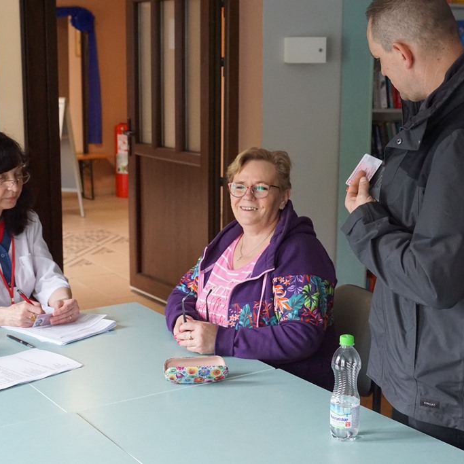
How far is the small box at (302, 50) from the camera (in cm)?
508.0
